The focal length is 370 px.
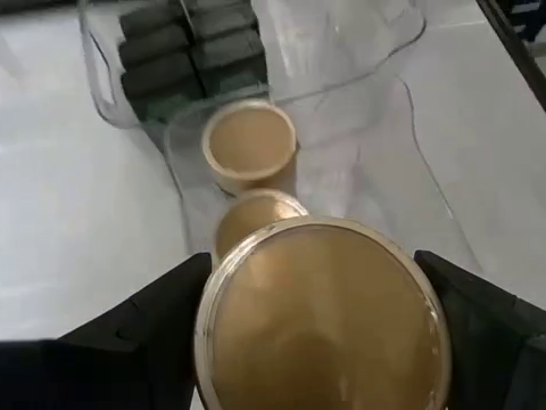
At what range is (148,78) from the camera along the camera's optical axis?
0.302 meters

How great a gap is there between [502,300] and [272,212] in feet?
0.462

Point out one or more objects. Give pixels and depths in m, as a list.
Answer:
- round tan-topped spice (321,313): 0.088 m

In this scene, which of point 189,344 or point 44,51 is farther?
point 44,51

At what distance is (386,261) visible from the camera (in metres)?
0.086

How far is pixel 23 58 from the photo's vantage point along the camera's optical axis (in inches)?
17.10

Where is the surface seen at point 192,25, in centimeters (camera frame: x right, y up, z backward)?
(-6.8, 15.2, -31.3)

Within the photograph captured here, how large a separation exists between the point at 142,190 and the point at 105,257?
0.069 m

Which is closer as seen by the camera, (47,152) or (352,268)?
(352,268)

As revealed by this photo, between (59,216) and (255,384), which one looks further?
(59,216)

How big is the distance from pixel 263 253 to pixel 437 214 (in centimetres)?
27.0

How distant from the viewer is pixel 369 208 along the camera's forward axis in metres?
0.327

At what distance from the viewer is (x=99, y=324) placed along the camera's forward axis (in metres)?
0.064

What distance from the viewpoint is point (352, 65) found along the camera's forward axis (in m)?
0.399

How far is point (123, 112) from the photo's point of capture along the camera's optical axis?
39.1cm

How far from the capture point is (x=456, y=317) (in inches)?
3.02

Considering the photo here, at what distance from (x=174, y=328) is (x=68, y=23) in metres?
0.512

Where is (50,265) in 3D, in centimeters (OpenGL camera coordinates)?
(-19.5, -5.3, -32.3)
